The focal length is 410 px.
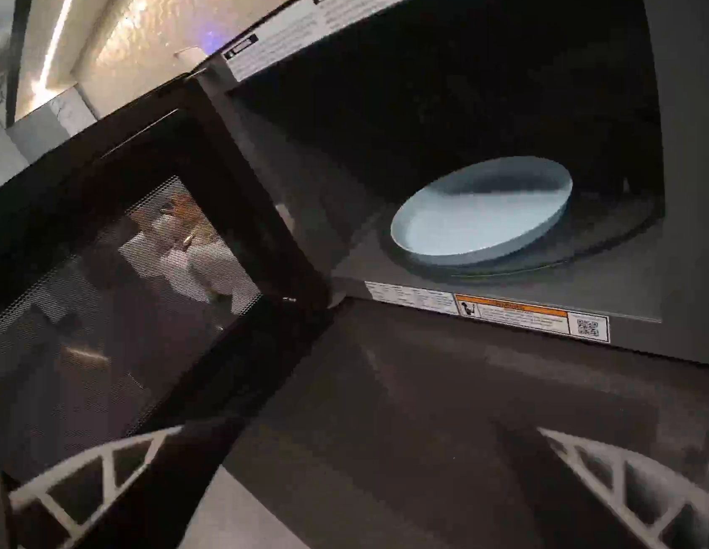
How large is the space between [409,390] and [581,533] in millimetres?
179

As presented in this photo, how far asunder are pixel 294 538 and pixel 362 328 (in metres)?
1.07

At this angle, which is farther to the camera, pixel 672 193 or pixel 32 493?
pixel 672 193

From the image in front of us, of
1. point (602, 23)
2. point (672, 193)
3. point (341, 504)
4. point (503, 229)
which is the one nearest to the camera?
point (672, 193)

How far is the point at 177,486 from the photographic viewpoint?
8.1 centimetres

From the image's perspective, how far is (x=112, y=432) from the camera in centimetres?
32.4

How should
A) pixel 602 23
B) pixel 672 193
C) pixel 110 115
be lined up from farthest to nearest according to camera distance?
pixel 602 23 → pixel 110 115 → pixel 672 193

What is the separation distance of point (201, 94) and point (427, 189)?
26.1 cm

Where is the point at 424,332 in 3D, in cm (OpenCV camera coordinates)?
(7.1, 5.7, 40.8)

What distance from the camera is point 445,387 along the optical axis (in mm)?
342

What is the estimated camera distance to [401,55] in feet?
1.83

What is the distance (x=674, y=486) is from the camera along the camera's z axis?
0.06 meters

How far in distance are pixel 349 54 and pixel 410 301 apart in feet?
1.02

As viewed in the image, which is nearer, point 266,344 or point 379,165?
point 266,344

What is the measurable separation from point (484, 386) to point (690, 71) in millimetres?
253

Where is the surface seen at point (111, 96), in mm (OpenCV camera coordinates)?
(-897, -671, 1442)

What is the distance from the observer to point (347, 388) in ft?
1.29

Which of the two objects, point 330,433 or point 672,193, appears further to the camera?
point 330,433

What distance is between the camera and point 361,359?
41.7 centimetres

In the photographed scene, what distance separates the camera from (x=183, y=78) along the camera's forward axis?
1.199 feet

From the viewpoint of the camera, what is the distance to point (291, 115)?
1.448ft

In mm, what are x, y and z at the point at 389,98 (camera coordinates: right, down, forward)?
(47, -238, 551)

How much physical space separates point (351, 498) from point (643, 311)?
9.99 inches
